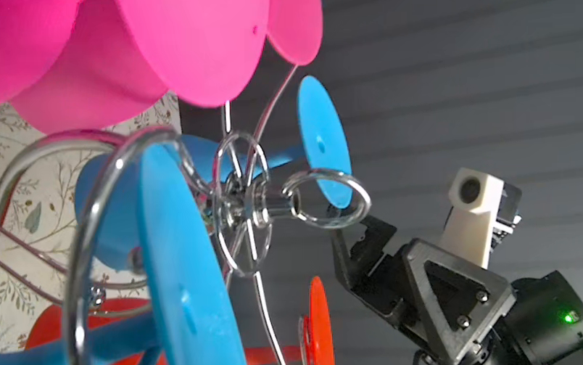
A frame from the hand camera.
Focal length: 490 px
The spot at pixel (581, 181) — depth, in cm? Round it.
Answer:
Roughly 69 cm.
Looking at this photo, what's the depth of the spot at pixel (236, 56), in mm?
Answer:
Roughly 143 mm.
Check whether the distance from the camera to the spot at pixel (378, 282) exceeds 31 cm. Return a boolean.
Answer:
True
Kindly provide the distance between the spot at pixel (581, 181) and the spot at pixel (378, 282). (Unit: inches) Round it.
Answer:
Roughly 16 in.
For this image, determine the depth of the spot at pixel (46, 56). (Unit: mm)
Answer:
Roughly 170 mm.
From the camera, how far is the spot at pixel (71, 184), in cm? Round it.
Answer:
Roughly 54 cm.
